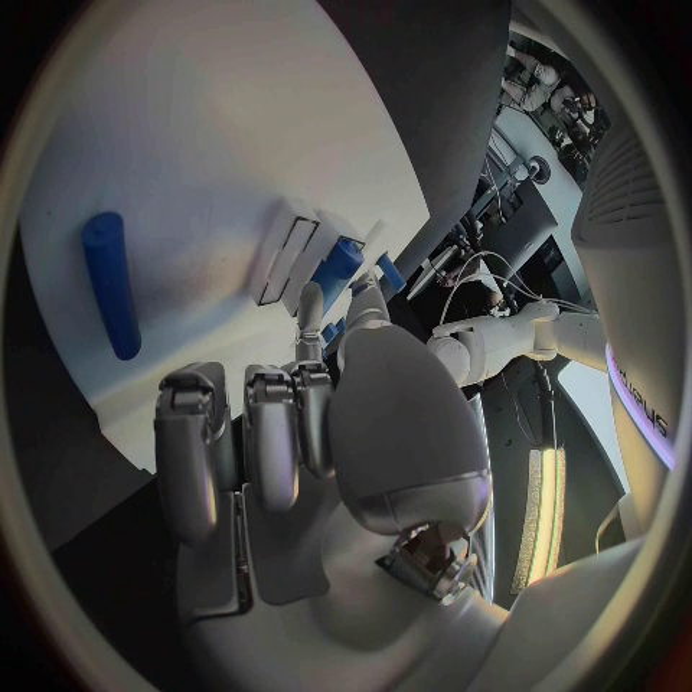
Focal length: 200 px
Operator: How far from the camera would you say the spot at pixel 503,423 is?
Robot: Estimated at 80.3 inches.
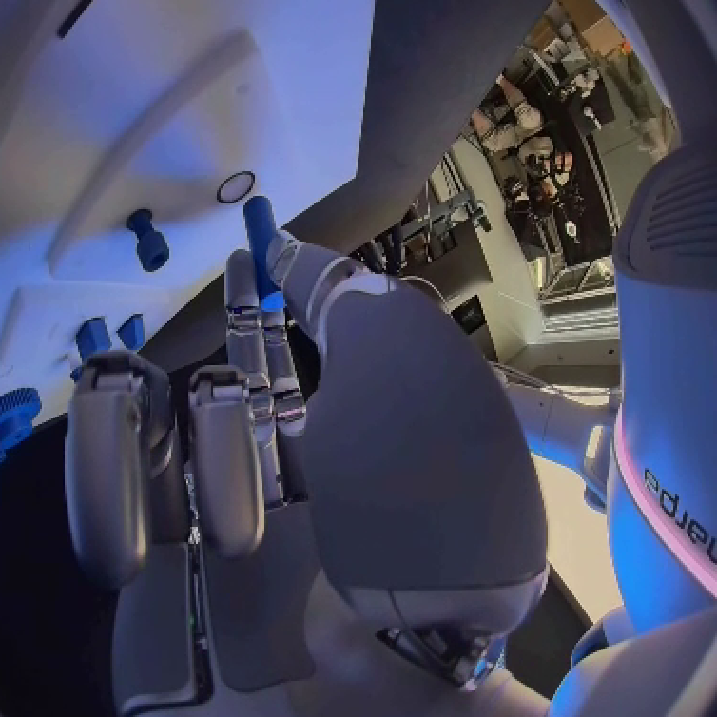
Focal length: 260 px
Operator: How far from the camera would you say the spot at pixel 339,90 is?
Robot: Estimated at 4.0 inches.
